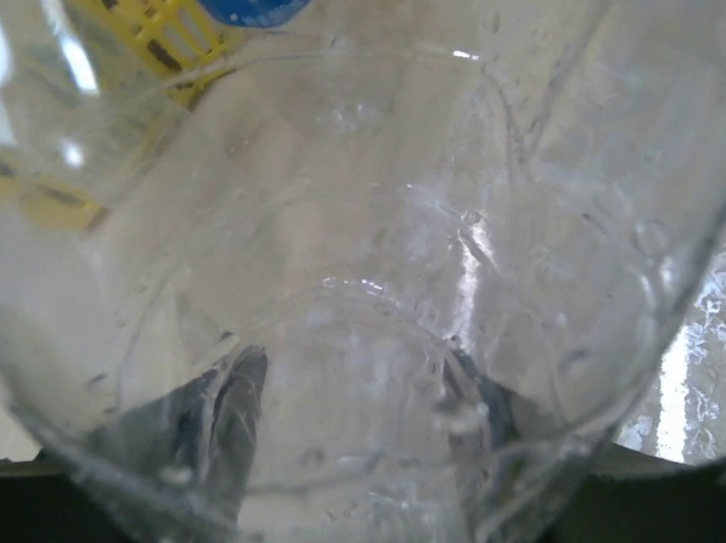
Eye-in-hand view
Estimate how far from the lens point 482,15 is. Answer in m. Depth: 0.310 m.
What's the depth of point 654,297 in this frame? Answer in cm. Somewhere near 23.5 cm.
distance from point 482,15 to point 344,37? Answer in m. Best guess: 0.096 m.
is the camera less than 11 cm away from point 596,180 No
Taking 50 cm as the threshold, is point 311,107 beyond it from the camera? No
